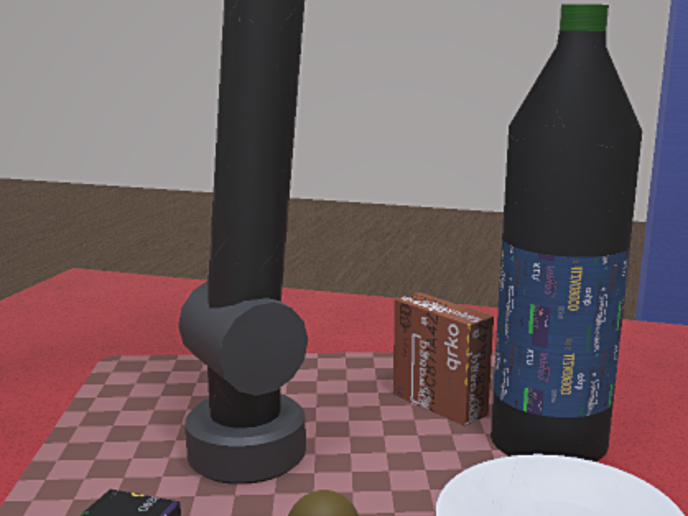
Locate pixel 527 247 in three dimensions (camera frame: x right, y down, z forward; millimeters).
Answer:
(122, -7, 543)

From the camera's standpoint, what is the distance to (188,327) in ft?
1.859

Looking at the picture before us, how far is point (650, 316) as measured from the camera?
8.590 feet

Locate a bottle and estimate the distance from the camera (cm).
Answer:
(565, 248), 52.9 cm

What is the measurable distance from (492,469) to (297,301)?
428 millimetres

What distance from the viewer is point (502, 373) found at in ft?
1.913

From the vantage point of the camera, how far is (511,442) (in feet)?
1.918

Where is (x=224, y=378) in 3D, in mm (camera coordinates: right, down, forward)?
(-76, 78, 536)

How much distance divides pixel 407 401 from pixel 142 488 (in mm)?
226

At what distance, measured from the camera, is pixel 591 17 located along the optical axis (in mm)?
517

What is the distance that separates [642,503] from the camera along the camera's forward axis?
1.647 feet

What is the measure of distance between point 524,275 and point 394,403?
0.184 metres

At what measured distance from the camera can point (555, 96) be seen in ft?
1.710

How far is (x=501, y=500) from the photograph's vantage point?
521 mm
